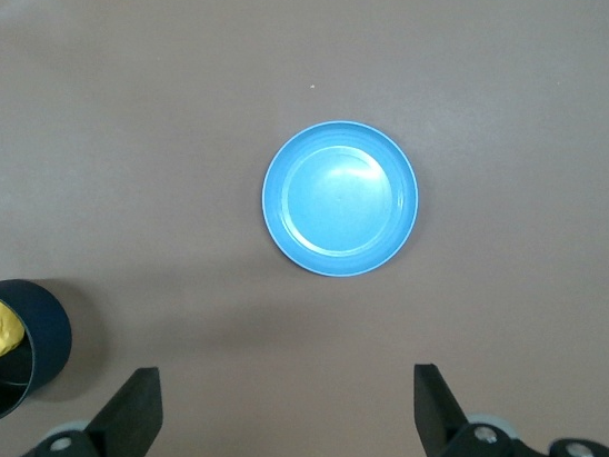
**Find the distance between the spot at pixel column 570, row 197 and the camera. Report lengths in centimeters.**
53.9 centimeters or so.

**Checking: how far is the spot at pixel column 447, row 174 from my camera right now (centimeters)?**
The spot at pixel column 447, row 174 sits about 55.0 centimeters away.

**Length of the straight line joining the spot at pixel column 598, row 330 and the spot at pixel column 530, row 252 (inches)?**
Around 5.4 inches, point to point.

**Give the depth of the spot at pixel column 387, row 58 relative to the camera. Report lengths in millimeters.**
Approximately 543 millimeters.

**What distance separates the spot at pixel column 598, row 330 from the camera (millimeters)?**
I'd estimate 552 millimeters.

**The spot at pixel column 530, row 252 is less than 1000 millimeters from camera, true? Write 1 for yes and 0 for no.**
1

